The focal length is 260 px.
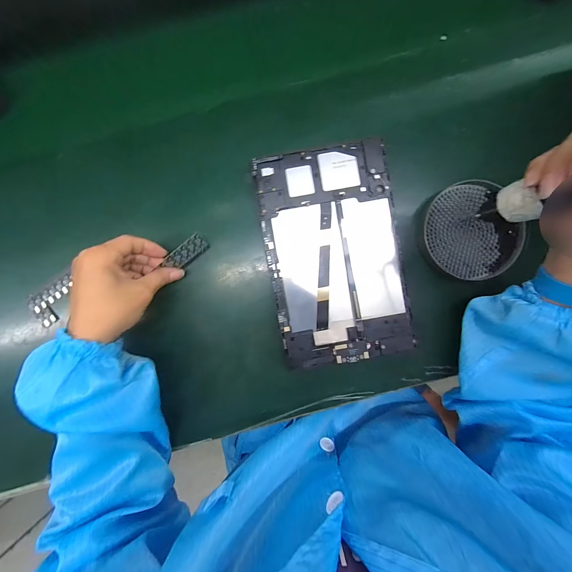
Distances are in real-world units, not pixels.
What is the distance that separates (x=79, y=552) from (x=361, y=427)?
0.307 m

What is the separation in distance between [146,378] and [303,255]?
8.18 inches

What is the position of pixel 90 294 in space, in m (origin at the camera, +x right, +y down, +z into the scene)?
(-0.174, 0.007, 0.227)

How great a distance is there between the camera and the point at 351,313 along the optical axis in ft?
0.952

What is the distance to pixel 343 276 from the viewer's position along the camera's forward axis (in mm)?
290

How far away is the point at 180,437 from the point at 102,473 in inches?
3.24

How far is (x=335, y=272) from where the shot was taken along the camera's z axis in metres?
0.290

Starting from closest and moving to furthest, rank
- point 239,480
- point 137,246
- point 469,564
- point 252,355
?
point 469,564 → point 239,480 → point 137,246 → point 252,355

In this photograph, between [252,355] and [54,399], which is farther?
[252,355]

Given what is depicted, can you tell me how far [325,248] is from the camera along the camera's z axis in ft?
0.944

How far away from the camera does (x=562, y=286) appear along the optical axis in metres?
0.215

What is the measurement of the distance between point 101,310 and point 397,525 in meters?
0.303

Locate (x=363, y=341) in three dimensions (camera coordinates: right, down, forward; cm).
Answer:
(8.8, 6.3, 29.0)

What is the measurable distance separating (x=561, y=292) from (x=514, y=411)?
125mm

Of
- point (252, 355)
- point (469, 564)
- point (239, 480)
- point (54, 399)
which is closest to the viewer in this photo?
point (469, 564)

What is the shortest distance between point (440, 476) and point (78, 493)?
1.126ft

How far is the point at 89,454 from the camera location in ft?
0.763

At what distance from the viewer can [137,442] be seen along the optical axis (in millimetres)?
258

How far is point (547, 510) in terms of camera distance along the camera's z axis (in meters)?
0.203

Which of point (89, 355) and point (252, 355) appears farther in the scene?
point (252, 355)

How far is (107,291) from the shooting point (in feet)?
0.770

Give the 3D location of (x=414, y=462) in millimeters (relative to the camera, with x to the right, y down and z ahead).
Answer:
(138, 188, 273)

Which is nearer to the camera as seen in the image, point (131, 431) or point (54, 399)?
point (54, 399)
